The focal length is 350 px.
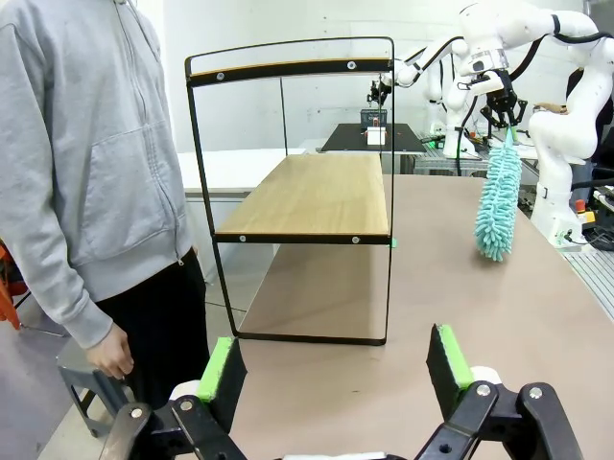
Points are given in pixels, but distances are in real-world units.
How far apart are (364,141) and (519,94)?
2199mm

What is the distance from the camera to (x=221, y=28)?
222.0cm

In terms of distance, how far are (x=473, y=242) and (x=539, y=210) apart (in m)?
0.427

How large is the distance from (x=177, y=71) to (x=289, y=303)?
5.999ft

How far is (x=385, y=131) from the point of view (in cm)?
202.2

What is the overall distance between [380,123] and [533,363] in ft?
6.488

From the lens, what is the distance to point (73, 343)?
3.108ft

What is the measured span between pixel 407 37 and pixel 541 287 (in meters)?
3.192

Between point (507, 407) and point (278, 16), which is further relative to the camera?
point (278, 16)

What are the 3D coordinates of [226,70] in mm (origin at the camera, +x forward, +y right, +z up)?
(304, -86, 175)

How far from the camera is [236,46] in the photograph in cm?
257.0

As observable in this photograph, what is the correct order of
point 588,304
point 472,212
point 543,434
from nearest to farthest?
point 543,434
point 588,304
point 472,212

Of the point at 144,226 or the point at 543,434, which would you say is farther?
the point at 144,226

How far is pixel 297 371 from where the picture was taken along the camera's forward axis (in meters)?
0.404

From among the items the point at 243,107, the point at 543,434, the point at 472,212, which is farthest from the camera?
the point at 243,107

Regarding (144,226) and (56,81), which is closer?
(56,81)

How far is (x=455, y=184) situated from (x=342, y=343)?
0.756 metres

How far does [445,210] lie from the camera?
32.30 inches

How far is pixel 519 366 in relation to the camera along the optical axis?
1.204 ft

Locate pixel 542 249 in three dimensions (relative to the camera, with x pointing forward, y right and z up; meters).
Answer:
(0.620, 0.480, -0.005)

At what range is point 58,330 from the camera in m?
1.674

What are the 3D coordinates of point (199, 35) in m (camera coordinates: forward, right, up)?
(1.919, -0.764, 1.406)

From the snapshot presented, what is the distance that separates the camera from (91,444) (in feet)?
3.416
